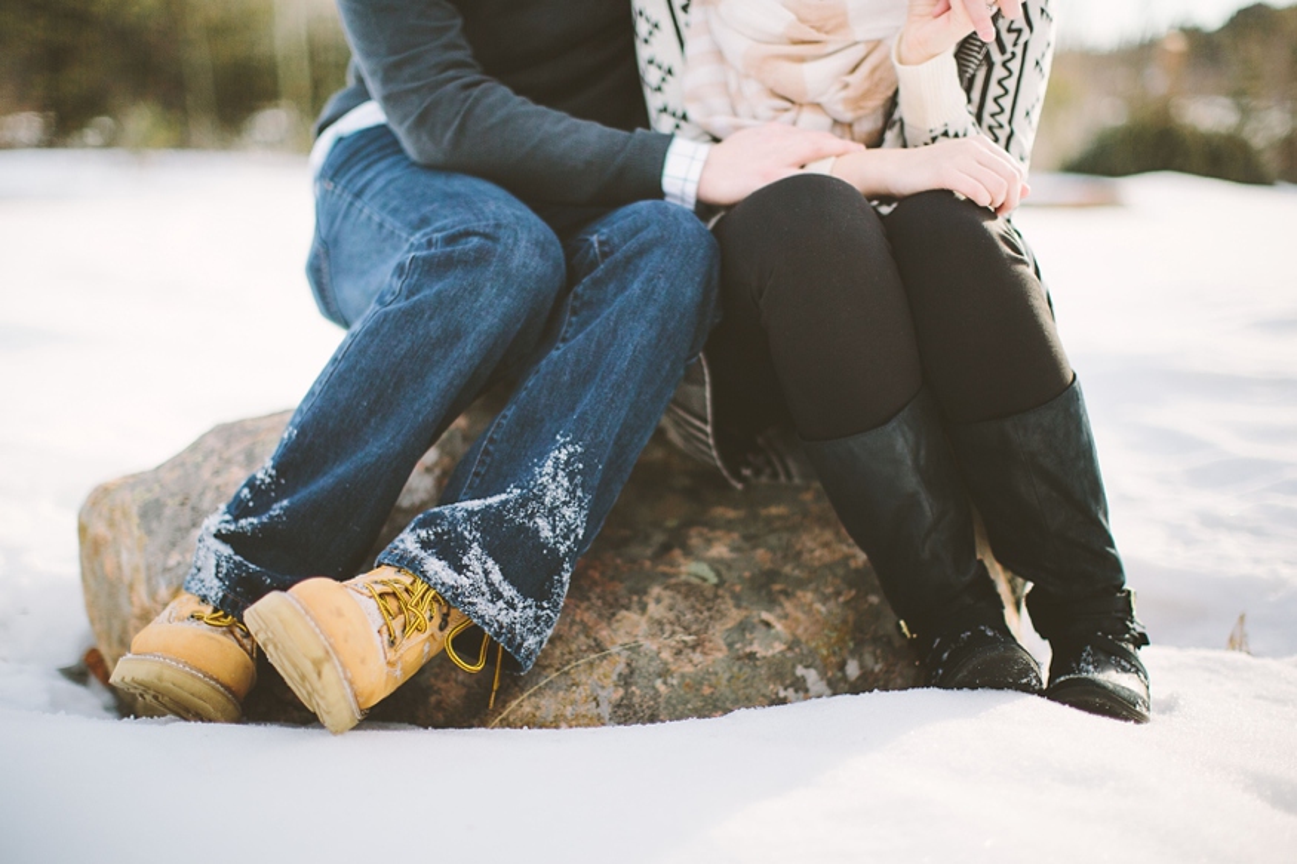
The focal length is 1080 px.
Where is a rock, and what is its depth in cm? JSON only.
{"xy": [621, 614], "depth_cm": 187.0}
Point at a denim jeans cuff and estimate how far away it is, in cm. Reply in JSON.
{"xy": [486, 603], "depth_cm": 154.4}
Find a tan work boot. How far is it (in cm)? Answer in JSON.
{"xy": [355, 637], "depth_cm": 143.3}
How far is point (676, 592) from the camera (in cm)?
193.3
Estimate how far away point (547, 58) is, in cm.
215.3
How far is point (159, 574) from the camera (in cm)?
195.2
